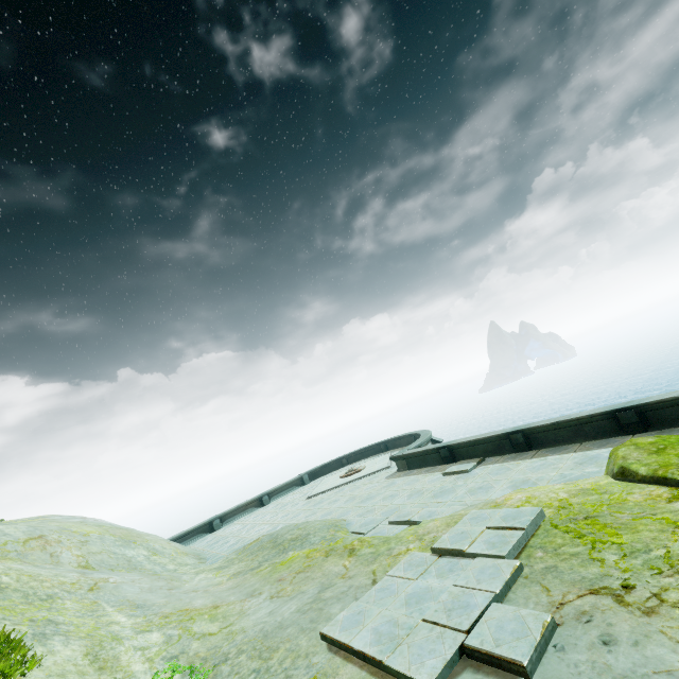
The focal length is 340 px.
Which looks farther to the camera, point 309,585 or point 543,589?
point 309,585

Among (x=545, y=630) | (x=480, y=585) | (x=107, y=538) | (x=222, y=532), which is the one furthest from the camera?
(x=222, y=532)

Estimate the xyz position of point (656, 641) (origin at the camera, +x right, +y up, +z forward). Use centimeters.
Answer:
(313, -298, 335)

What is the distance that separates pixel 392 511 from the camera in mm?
12391

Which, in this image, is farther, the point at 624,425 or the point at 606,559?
the point at 624,425

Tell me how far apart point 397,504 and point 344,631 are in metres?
8.30

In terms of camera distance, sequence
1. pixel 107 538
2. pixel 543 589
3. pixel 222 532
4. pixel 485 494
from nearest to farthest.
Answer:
pixel 543 589 → pixel 485 494 → pixel 107 538 → pixel 222 532

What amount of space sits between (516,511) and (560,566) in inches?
65.9

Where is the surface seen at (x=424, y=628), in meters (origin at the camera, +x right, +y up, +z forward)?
(1.16, -3.92, 4.61)

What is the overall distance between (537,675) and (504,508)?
3.71m

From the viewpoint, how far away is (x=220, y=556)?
622 inches

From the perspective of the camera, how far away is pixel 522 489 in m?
8.62

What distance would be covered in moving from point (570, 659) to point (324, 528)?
31.2ft

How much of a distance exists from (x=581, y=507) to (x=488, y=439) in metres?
8.24

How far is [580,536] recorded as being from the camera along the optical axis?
17.9 feet

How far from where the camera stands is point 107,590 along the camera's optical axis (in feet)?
28.9

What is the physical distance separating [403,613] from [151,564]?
13780mm

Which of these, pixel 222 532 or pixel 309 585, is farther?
pixel 222 532

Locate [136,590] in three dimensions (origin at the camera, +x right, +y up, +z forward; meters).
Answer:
(-5.50, -6.80, 9.20)

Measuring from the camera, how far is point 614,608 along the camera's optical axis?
391cm

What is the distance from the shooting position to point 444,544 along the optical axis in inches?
255

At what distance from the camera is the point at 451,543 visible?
6410 mm

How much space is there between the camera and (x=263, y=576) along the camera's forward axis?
30.5ft
